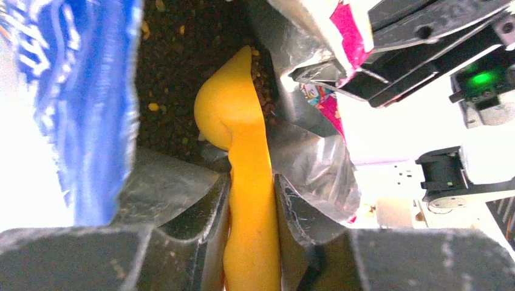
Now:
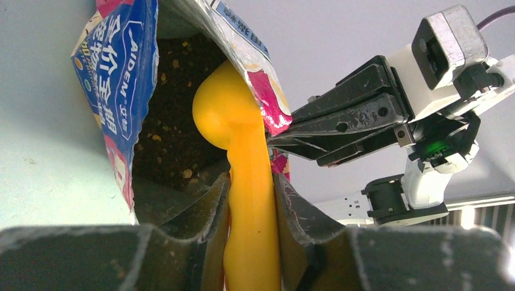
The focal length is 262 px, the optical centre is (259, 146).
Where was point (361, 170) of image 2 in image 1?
[419, 116]
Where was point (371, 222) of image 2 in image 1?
[422, 195]
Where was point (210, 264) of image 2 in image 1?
on the gripper
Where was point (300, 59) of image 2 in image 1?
out of view
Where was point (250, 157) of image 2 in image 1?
moved
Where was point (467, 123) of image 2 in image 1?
out of view
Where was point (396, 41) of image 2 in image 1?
out of view
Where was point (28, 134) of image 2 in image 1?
out of view
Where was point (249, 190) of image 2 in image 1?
moved
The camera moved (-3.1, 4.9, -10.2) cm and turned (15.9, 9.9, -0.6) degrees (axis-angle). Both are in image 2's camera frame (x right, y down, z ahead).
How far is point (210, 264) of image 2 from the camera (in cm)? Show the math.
Match in image 1: it moves with the camera, so can't triangulate
Estimated depth ≈ 6.5 cm
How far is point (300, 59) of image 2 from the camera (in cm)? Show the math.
Match in image 1: out of view, so can't triangulate
Estimated depth ≈ 77.0 cm
